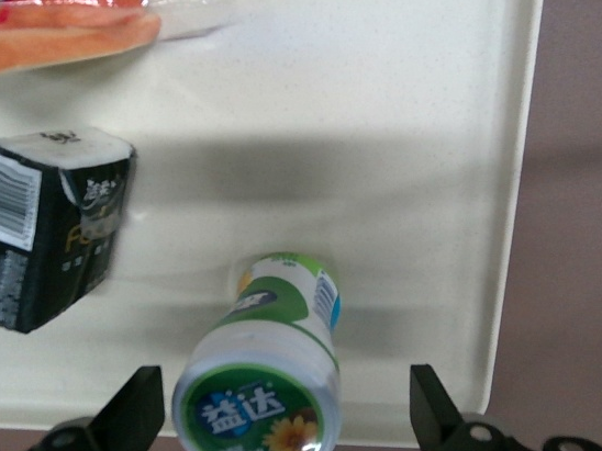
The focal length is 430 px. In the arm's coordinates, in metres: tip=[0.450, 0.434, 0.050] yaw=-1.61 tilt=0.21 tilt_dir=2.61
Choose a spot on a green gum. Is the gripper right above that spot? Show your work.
Green gum: at (259, 405)
Where the gripper would land: (290, 369)
Offset right in the picture ≈ -0.004 m
Offset up in the picture ≈ 0.007 m (measured in the arm's xy plane; from this camera angle, the point appears below the landing spot)
Picture right, in the arm's axes = (cos(yaw), sin(yaw)) = (cos(-1.61), sin(-1.61)) = (-0.039, -0.999)
Picture up, in the arm's axes = (-sin(yaw), cos(yaw)) = (0.999, -0.039)
Move = offset right × picture right + offset up × picture up = -0.004 × (-0.039, -0.999) + 0.007 × (0.999, -0.039) = (0.007, 0.004) m
Goal = tip + move = (0.450, 0.434) + (0.007, 0.004) = (0.457, 0.438) m
Distance to move = √(0.007² + 0.004²) = 0.008 m
Lined up (within 0.02 m)? 0.008 < 0.02, so yes
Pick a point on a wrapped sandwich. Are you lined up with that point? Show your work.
Wrapped sandwich: at (58, 10)
Where the gripper would land: (290, 369)
Offset right in the picture ≈ -0.070 m
Offset up in the picture ≈ 0.124 m
Picture right, in the arm's axes = (cos(yaw), sin(yaw)) = (cos(-1.61), sin(-1.61)) = (-0.039, -0.999)
Picture up, in the arm's axes = (-sin(yaw), cos(yaw)) = (0.999, -0.039)
Move = offset right × picture right + offset up × picture up = -0.070 × (-0.039, -0.999) + 0.124 × (0.999, -0.039) = (0.127, 0.065) m
Goal = tip + move = (0.450, 0.434) + (0.127, 0.065) = (0.577, 0.499) m
Distance to move = √(0.127² + 0.065²) = 0.143 m
Lined up (within 0.02 m)? 0.143 ≥ 0.02, so no
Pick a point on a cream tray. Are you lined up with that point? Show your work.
Cream tray: at (401, 125)
Where the gripper would land: (290, 369)
Offset right in the picture ≈ 0.043 m
Offset up in the picture ≈ 0.083 m
Picture right, in the arm's axes = (cos(yaw), sin(yaw)) = (cos(-1.61), sin(-1.61)) = (-0.039, -0.999)
Picture up, in the arm's axes = (-sin(yaw), cos(yaw)) = (0.999, -0.039)
Move = offset right × picture right + offset up × picture up = 0.043 × (-0.039, -0.999) + 0.083 × (0.999, -0.039) = (0.081, -0.046) m
Goal = tip + move = (0.450, 0.434) + (0.081, -0.046) = (0.531, 0.388) m
Distance to move = √(0.081² + (-0.046)²) = 0.093 m
Lined up (within 0.02 m)? 0.093 ≥ 0.02, so no
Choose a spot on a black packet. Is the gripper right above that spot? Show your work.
Black packet: at (49, 229)
Where the gripper would land: (290, 369)
Offset right in the picture ≈ -0.086 m
Offset up in the picture ≈ 0.053 m
Picture right, in the arm's axes = (cos(yaw), sin(yaw)) = (cos(-1.61), sin(-1.61)) = (-0.039, -0.999)
Picture up, in the arm's axes = (-sin(yaw), cos(yaw)) = (0.999, -0.039)
Move = offset right × picture right + offset up × picture up = -0.086 × (-0.039, -0.999) + 0.053 × (0.999, -0.039) = (0.056, 0.084) m
Goal = tip + move = (0.450, 0.434) + (0.056, 0.084) = (0.506, 0.518) m
Distance to move = √(0.056² + 0.084²) = 0.101 m
Lined up (within 0.02 m)? 0.101 ≥ 0.02, so no
